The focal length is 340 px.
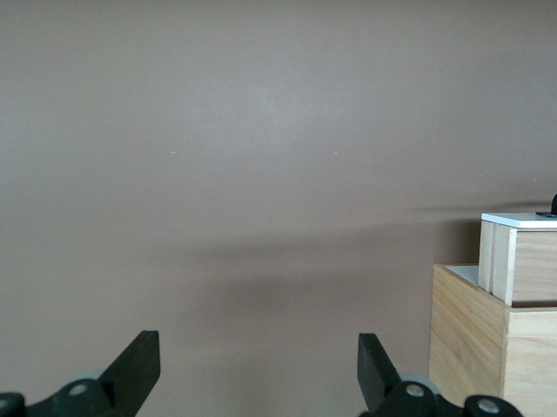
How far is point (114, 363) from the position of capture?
12.1cm

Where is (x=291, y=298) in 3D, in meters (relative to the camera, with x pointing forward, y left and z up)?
(0.613, -0.020, -0.157)

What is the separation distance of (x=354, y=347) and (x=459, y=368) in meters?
0.175

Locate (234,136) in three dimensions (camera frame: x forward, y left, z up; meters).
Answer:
(0.571, 0.079, 0.128)

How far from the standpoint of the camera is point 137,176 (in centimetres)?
57.8

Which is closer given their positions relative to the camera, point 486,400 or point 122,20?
point 486,400

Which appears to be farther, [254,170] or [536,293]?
[254,170]

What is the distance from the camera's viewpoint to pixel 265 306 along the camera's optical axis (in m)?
0.613

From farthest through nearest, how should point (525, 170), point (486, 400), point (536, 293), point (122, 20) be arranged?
1. point (525, 170)
2. point (122, 20)
3. point (536, 293)
4. point (486, 400)

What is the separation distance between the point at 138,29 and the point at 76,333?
21.55 inches

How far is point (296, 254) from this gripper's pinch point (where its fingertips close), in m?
0.440

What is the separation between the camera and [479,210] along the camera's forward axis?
23.58 inches

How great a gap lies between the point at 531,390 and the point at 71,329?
2.372 feet

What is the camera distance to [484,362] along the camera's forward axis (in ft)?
1.499

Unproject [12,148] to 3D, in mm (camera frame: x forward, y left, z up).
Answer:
(570, 458, 110)

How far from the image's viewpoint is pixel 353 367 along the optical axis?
634mm

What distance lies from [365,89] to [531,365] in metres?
0.455

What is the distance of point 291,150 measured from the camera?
0.576 metres

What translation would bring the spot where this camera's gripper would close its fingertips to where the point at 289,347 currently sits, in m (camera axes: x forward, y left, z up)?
(0.461, -0.025, -0.191)

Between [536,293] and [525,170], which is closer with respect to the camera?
[536,293]

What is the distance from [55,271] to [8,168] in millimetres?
194

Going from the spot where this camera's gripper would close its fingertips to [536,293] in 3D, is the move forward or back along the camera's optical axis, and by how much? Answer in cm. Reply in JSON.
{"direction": "forward", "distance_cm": 26.7}

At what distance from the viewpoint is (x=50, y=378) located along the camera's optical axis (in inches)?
24.63

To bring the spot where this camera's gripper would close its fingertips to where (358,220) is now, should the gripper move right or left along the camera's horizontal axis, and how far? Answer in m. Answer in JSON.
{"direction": "right", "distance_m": 0.146}

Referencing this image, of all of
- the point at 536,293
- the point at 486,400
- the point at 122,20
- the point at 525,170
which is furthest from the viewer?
the point at 525,170

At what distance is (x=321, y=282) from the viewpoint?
61.0 centimetres

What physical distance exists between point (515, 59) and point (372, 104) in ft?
0.833
